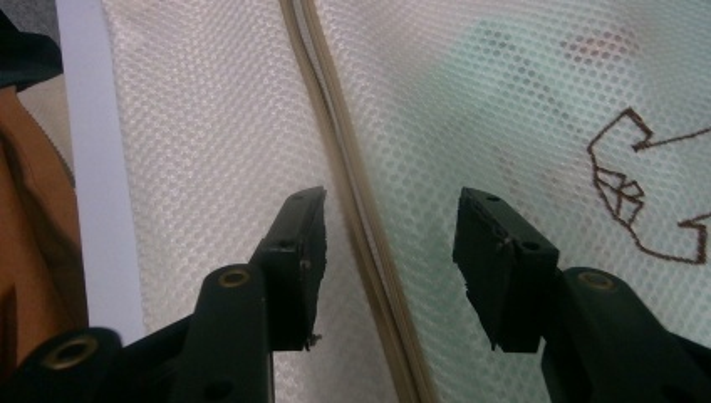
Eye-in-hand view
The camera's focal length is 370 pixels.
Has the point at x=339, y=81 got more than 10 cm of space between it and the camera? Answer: Yes.
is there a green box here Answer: No.
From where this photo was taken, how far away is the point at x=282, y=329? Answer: 7.6 cm.
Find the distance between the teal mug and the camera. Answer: Teal mug not found.
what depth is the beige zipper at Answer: 13.3 cm.
